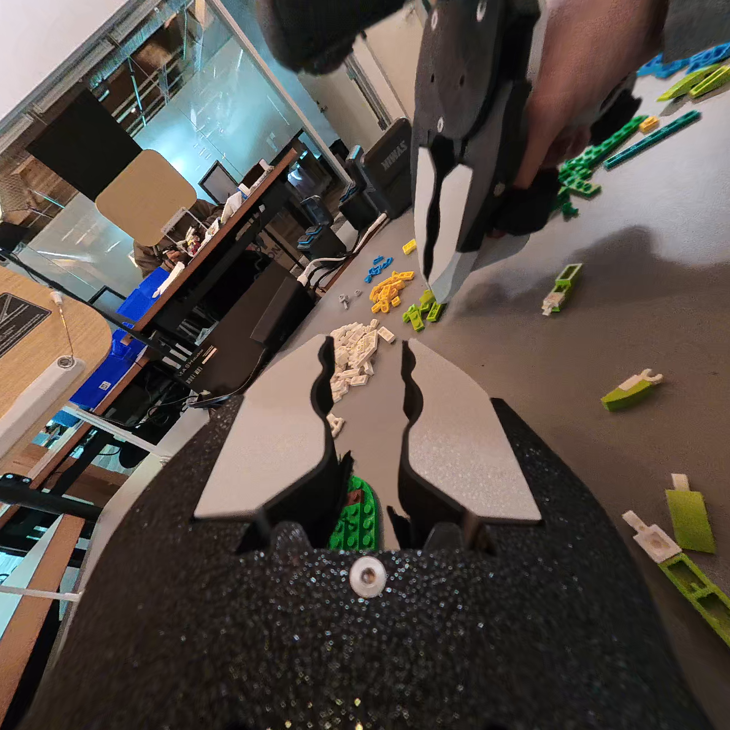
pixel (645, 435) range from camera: 11.7 centimetres
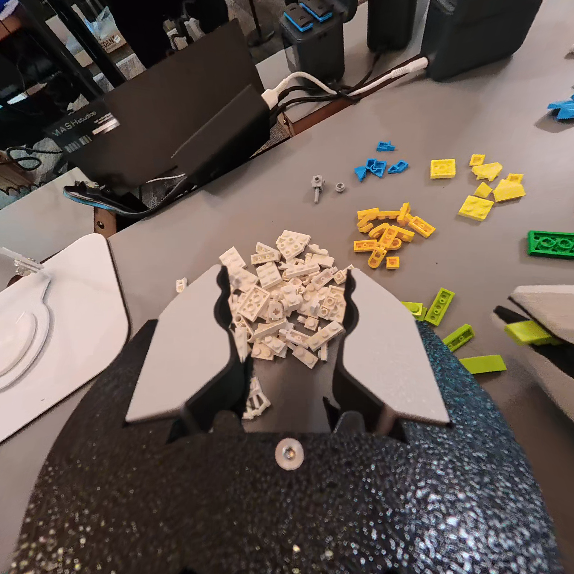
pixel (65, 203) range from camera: 31.9 centimetres
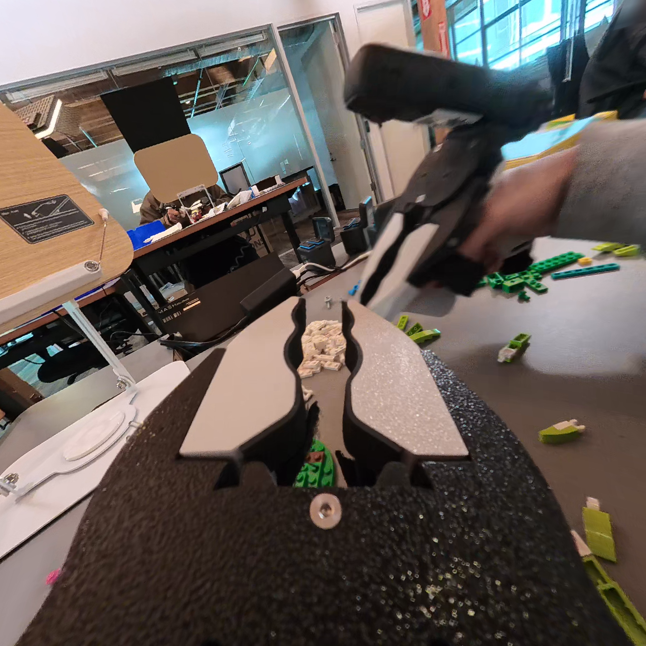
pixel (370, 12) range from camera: 364.9 centimetres
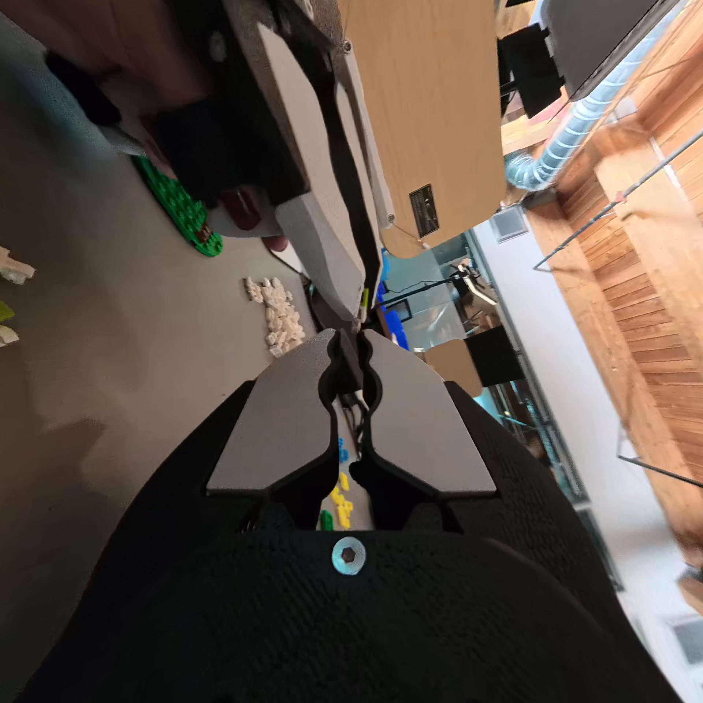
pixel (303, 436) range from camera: 7.6 centimetres
